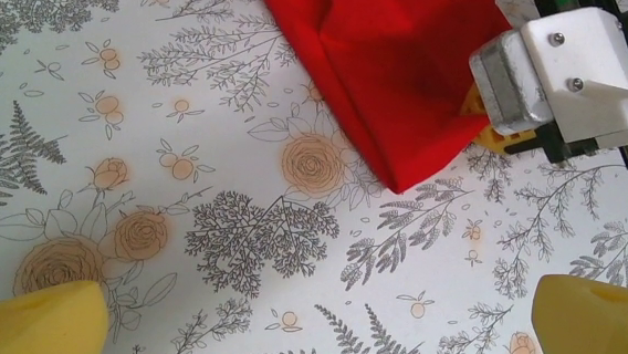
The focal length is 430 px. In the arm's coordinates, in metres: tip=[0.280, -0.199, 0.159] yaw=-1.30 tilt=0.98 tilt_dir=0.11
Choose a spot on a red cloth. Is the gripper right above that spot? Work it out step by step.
Red cloth: at (385, 7)
Spot straight below the gripper: (256, 345)
Gap right in the picture ≈ 0.077 m
Gap up in the picture ≈ 0.217 m
Picture right, in the arm's axes = (cos(yaw), sin(yaw)) = (cos(-1.30), sin(-1.30)) = (0.267, -0.964)
Picture up, in the arm's axes = (-sin(yaw), cos(yaw)) = (0.964, 0.267)
Move = gap right * picture right + gap up * picture up = 0.077 * (0.267, -0.964) + 0.217 * (0.964, 0.267) = (0.230, -0.016) m
Target = tip + move = (0.280, -0.199) + (0.230, -0.016) = (0.510, -0.215) m
Length of the move = sqrt(0.230^2 + (-0.016)^2) = 0.231 m
Lined up (within 0.02 m)? 0.231 >= 0.02, so no
